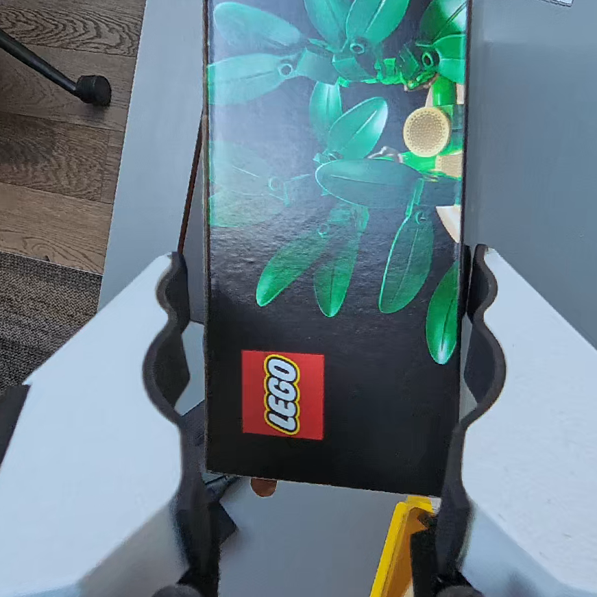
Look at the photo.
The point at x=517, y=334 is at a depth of 9.8 cm.
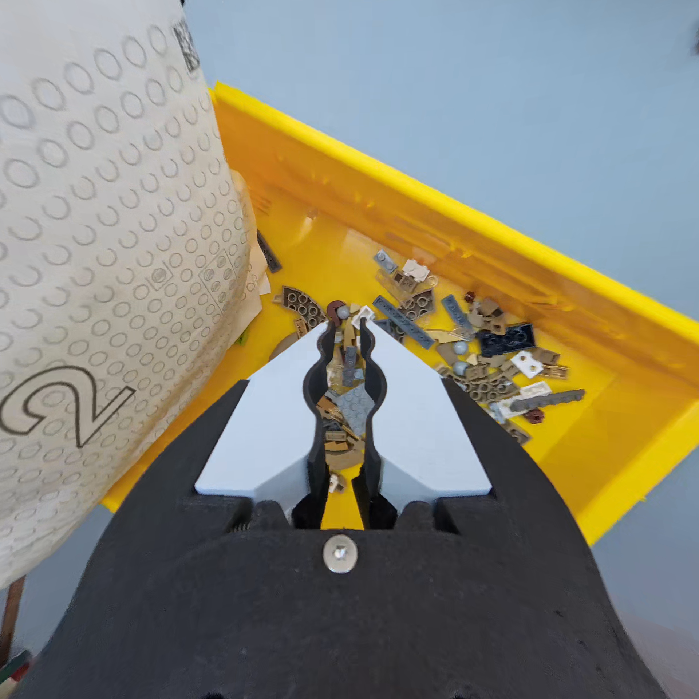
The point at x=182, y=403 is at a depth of 16.8 cm.
